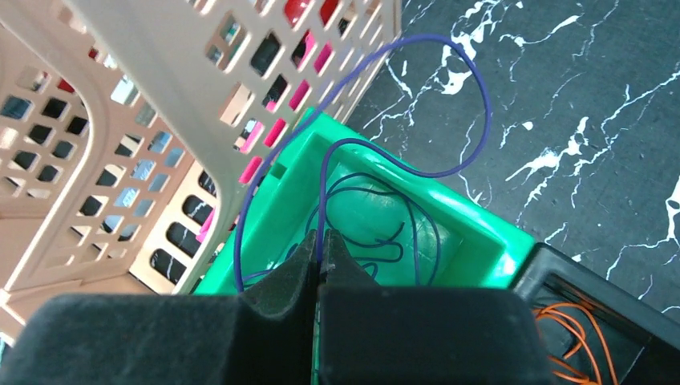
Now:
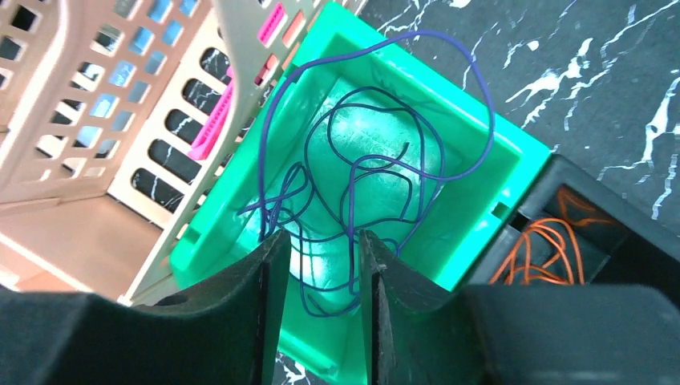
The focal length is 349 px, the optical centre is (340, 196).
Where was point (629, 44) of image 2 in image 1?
[630, 120]
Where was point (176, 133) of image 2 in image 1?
[192, 216]
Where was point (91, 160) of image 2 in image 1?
[114, 244]
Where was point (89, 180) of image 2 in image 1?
[112, 261]
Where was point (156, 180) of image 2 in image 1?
[172, 259]
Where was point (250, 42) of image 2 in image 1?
[226, 155]
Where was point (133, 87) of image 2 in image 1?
[153, 179]
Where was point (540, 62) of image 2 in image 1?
[537, 141]
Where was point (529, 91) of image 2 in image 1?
[529, 169]
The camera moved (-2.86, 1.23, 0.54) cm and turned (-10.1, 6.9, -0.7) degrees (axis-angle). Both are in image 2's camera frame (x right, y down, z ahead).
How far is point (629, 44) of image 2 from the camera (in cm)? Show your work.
In image 1: (630, 120)
Lens distortion: small
Without the rotation = (630, 120) rotated by (10.1, -6.9, 0.7) degrees = (579, 65)
Parallax in x = 579 − 629 = -50 px
Pixels from centre = 579 − 340 = 239 px
Depth = (focal length × move right − pixels from centre × move ahead) / parallax = (349 × (-2.86) − 239 × 0.54) / (-50) = (-998.14 − 129.06) / (-50) = -1127.2 / (-50) = 22.5 cm
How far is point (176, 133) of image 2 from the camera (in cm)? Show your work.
In image 1: (192, 216)
Lens distortion: small
Without the rotation = (192, 216) rotated by (10.1, -6.9, 0.7) degrees = (138, 151)
Parallax in x = 138 − 176 = -38 px
Pixels from centre = 138 − 340 = -202 px
Depth = (focal length × move right − pixels from centre × move ahead) / parallax = (349 × (-2.86) − (-202) × 0.54) / (-38) = (-998.14 − (-109.08)) / (-38) = -889.06 / (-38) = 23.4 cm
